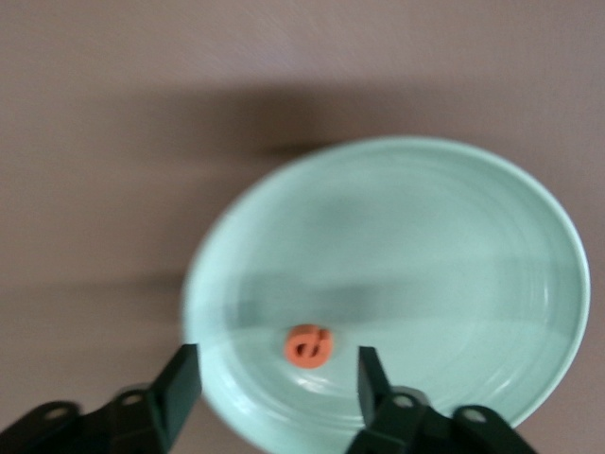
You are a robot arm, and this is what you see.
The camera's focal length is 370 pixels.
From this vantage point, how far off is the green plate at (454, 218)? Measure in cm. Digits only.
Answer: 18.1
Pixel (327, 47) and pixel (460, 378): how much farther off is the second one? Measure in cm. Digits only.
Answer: 5.8
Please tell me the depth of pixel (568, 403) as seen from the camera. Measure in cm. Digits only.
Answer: 23.0
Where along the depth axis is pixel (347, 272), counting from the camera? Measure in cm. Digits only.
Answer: 19.3
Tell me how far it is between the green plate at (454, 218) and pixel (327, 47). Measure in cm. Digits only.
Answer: 10.0
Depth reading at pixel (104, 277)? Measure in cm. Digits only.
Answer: 19.8
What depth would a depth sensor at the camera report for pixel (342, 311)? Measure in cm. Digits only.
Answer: 20.2
